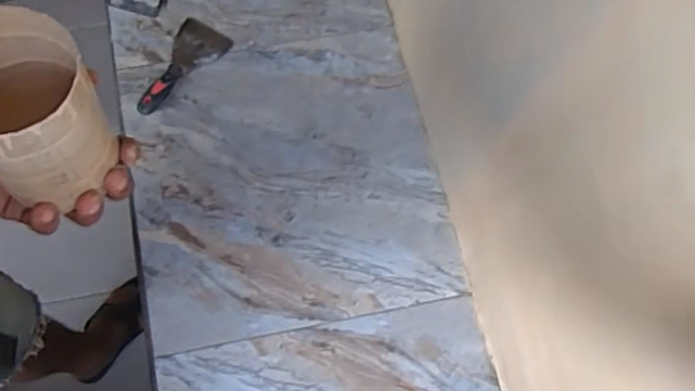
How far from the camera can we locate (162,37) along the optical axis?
1.092 meters

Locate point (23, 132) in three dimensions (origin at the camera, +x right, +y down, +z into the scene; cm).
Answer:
(-17.1, -3.3, 33.2)

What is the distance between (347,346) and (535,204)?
35.5 cm

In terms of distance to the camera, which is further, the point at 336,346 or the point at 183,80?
the point at 183,80

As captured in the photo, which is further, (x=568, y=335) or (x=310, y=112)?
(x=310, y=112)

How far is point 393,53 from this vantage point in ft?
3.702

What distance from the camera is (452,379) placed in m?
0.950

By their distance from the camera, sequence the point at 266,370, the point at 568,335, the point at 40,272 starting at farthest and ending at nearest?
the point at 40,272 > the point at 266,370 > the point at 568,335

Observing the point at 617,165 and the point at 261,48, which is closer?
the point at 617,165

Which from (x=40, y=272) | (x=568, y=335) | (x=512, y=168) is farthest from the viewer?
(x=40, y=272)

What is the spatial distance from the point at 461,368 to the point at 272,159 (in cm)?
43.2

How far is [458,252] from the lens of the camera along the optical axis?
1015mm

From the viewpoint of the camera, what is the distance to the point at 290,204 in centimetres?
101.6

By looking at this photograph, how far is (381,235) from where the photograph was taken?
1.015 meters

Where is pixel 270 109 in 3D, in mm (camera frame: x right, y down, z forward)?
(-127, -141, 1062)

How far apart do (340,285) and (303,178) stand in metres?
0.182

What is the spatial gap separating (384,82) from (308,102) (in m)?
0.136

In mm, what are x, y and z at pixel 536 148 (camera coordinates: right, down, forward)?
(209, -52, 735)

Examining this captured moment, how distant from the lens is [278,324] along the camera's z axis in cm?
95.3

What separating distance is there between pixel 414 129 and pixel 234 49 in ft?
1.100

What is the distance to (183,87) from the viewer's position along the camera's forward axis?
3.492 ft

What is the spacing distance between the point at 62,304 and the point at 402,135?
0.825 metres

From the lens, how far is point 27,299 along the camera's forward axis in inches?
35.05
